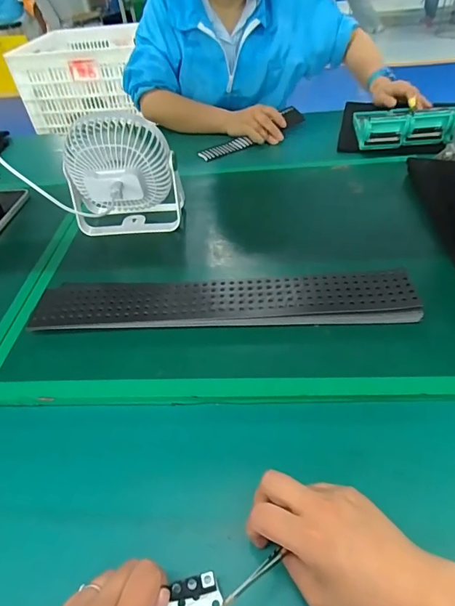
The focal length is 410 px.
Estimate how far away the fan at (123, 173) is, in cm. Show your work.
Edge pixels: (121, 110), (121, 234)
Physical span ≈ 17.7 cm
Apparent span = 234 - 110 = 124 px
Distance from the camera = focal length × physical span / apparent span = 410 × 17.7 / 124 = 58.5 cm
